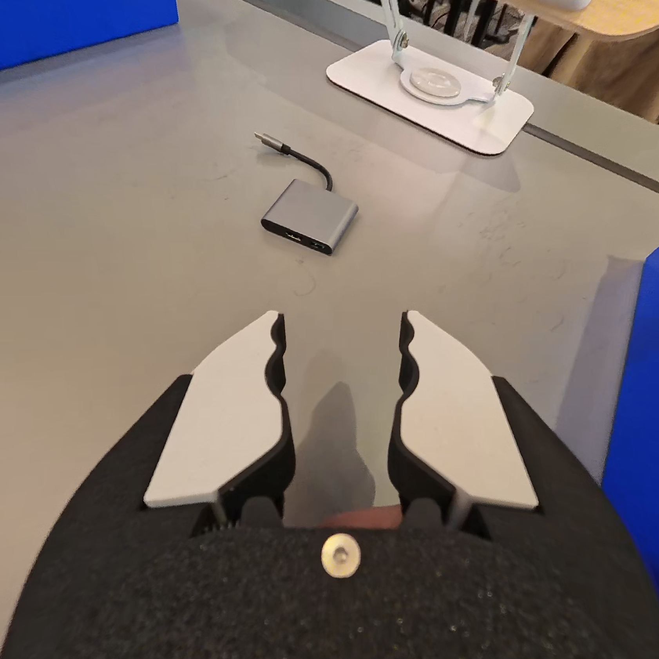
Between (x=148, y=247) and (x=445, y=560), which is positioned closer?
(x=445, y=560)

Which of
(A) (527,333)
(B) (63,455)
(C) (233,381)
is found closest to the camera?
(C) (233,381)

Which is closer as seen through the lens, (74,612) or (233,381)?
(74,612)

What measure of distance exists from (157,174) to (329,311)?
0.183 metres

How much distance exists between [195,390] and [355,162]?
27.8 cm

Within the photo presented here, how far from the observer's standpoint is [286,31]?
0.427 m

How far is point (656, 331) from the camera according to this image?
19.4 centimetres

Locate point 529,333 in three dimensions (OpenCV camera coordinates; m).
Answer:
(0.142, 0.003, 0.216)

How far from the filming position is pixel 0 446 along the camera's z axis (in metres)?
0.154

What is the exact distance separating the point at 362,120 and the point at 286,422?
357 mm

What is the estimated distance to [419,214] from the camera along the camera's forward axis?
10.58 inches

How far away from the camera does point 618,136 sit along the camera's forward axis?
381mm

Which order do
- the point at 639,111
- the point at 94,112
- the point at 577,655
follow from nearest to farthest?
the point at 577,655, the point at 94,112, the point at 639,111

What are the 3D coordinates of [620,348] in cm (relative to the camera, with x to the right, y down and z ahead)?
(21.1, 1.4, 21.6)

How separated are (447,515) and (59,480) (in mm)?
172

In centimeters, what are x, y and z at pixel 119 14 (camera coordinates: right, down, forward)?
(-21.5, -32.6, 35.0)

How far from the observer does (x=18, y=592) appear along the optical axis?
0.128m

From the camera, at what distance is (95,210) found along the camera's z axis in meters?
0.235

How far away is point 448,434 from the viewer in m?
0.072

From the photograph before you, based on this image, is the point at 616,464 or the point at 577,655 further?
the point at 616,464

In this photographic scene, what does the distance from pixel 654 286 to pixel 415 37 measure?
1.565ft

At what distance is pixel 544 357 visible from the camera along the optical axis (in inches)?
8.12

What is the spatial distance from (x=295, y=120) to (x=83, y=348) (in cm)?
28.0
